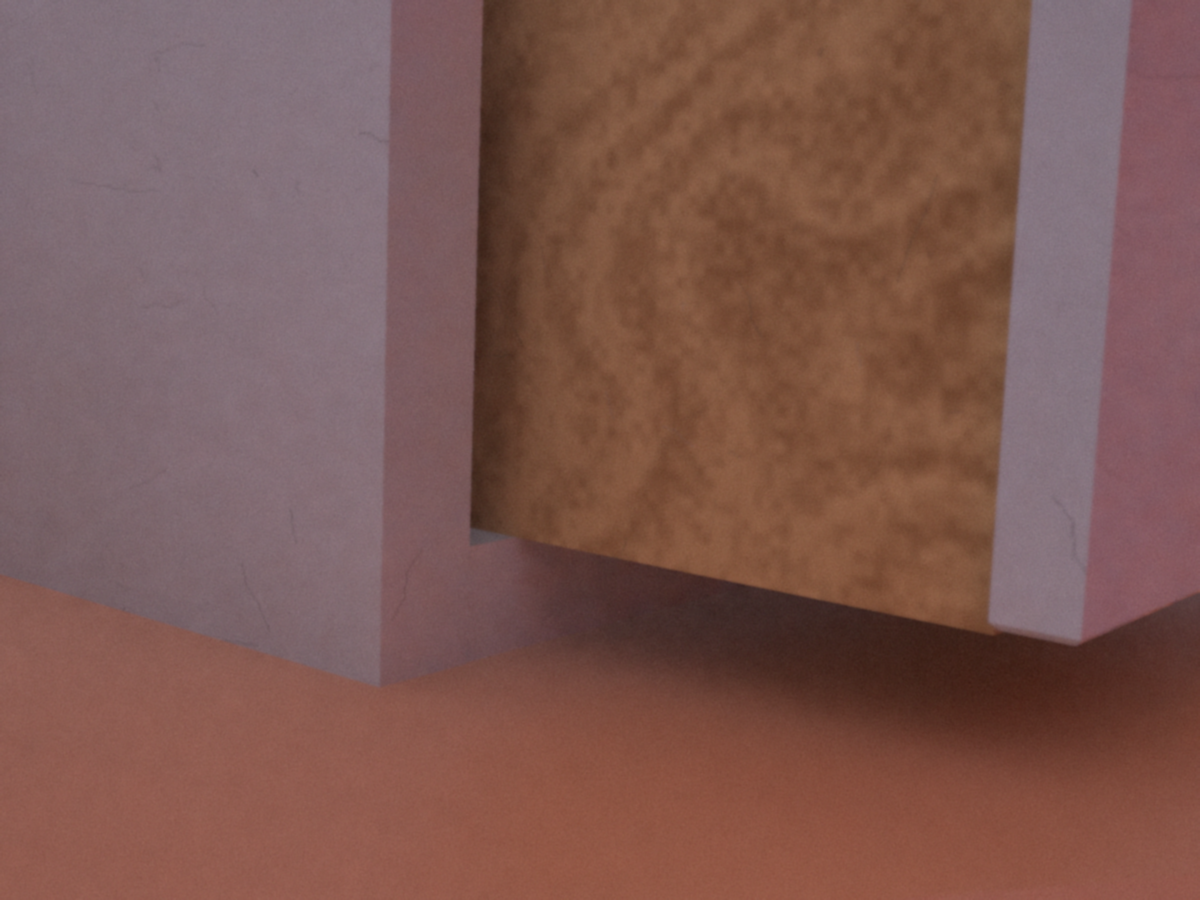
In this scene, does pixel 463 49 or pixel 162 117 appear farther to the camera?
pixel 162 117

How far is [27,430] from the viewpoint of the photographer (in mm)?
291

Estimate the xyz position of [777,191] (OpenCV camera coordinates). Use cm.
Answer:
(2.3, -3.4, 22.5)

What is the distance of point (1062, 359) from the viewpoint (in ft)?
0.656

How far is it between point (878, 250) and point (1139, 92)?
0.037 m

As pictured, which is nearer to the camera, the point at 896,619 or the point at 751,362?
the point at 751,362

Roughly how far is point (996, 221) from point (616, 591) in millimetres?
102

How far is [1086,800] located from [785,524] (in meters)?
0.052

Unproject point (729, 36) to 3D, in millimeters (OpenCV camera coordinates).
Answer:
(17, -55, 228)

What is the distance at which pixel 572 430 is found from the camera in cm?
25.1

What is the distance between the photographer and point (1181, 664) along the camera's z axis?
26.9 centimetres

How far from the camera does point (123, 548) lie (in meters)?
0.277

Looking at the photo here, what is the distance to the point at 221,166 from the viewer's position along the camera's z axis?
252 millimetres

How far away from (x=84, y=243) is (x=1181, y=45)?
0.558 feet

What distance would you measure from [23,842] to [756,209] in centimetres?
12.0

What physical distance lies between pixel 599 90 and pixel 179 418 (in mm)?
83

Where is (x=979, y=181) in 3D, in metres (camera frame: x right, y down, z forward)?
(0.046, -0.033, 0.207)

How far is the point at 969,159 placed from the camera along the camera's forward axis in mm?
207

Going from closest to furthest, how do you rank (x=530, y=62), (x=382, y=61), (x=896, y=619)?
(x=382, y=61)
(x=530, y=62)
(x=896, y=619)

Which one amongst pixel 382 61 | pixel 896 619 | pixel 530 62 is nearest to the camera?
pixel 382 61

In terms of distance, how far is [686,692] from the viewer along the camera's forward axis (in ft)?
0.800

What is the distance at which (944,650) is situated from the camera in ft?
0.893

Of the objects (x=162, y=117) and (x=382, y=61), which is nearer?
(x=382, y=61)
